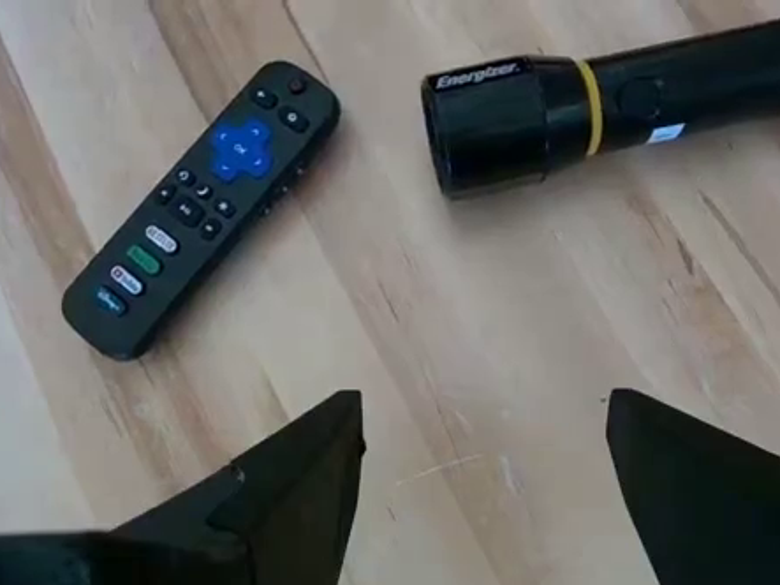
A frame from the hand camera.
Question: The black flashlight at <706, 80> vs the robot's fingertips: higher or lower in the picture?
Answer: In the picture, the black flashlight at <706, 80> appears higher than the robot's fingertips.

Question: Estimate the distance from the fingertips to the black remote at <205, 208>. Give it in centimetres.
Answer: About 16.8cm.

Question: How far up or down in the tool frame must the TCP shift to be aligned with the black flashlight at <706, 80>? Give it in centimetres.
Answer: Go 6.5cm up.

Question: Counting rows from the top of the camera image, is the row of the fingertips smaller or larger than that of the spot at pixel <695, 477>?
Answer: The row number is smaller for the fingertips.

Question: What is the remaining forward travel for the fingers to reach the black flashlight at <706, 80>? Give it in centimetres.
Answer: About 13.4cm.

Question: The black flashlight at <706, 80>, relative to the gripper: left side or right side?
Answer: The answer is right.

